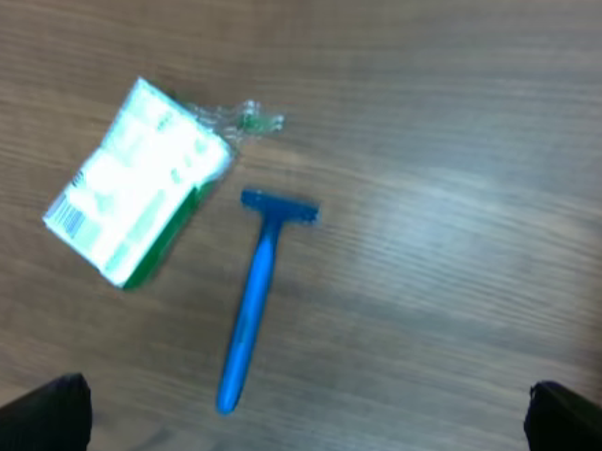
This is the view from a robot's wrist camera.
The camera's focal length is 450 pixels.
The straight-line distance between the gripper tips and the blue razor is 13.7 centimetres.
